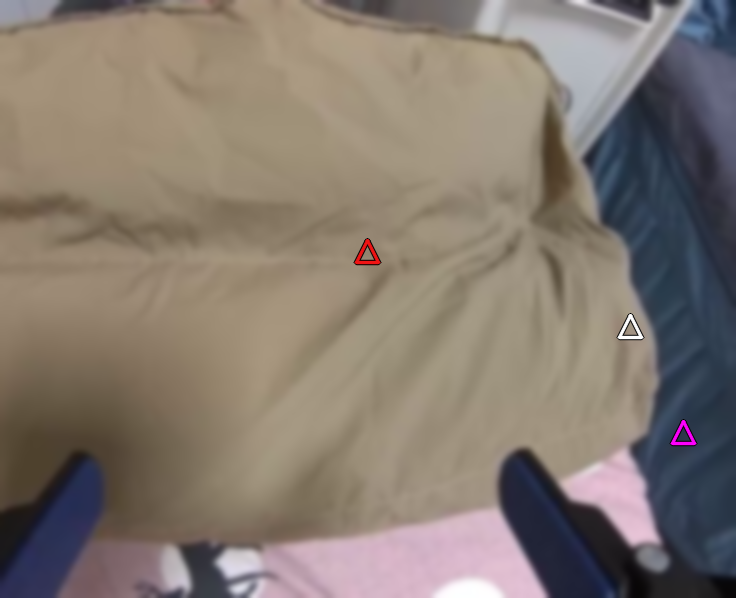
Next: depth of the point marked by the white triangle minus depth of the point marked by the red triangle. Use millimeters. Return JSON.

{"value_mm": 35}

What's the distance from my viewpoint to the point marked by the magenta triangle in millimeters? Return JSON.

{"value_mm": 723}

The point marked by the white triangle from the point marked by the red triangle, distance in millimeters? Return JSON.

{"value_mm": 156}

